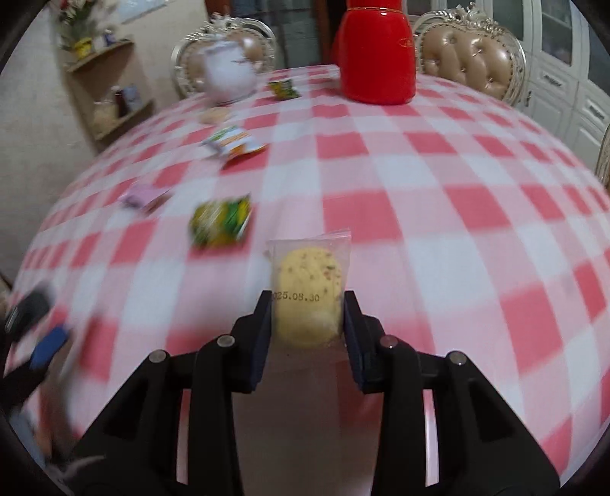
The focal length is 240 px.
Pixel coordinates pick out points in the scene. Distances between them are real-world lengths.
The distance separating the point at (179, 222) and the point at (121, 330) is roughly 11.4 cm.
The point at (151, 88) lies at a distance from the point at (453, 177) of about 132.2 cm.
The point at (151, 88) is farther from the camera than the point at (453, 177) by 61.3 cm.
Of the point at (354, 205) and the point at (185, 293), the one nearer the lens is the point at (185, 293).
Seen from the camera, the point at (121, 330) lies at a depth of 12.9 cm.
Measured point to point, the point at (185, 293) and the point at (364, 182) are 17.1 cm apart.
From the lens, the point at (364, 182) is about 19.9 cm away.
